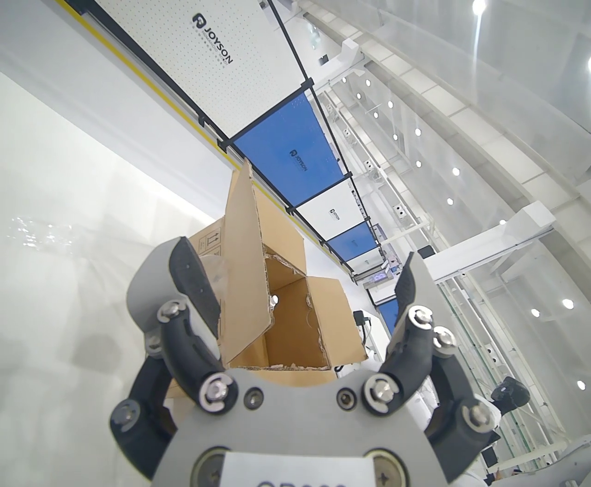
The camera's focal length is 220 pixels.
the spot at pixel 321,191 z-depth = 347.5 cm
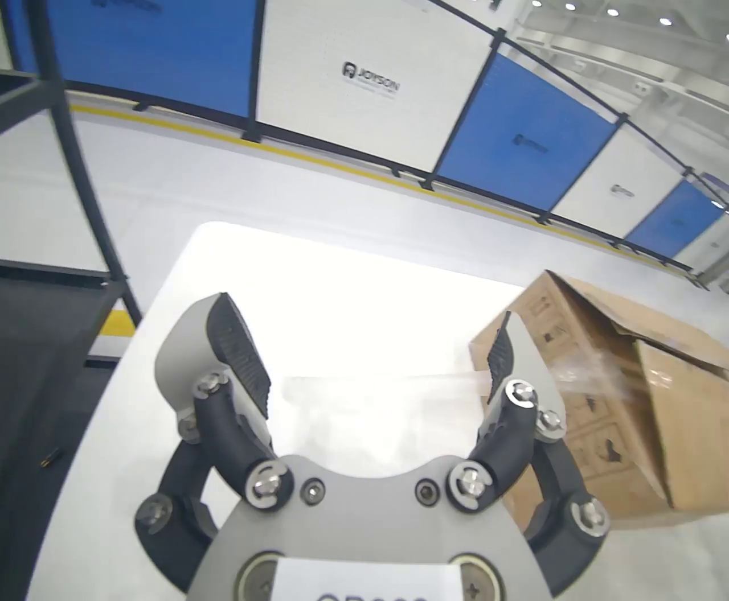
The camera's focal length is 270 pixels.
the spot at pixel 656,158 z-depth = 248.0 cm
